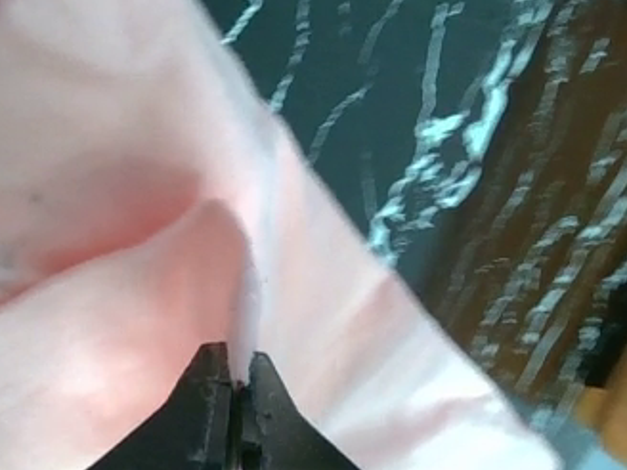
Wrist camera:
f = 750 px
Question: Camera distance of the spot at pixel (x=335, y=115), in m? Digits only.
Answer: 0.220

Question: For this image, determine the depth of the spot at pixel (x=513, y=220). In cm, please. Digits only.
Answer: 35.8

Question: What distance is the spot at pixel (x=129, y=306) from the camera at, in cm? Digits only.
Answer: 16.9

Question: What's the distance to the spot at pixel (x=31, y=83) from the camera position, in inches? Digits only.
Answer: 5.1

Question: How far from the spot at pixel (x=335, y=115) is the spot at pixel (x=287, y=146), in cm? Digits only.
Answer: 3.0

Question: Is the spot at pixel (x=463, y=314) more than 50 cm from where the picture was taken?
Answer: No.

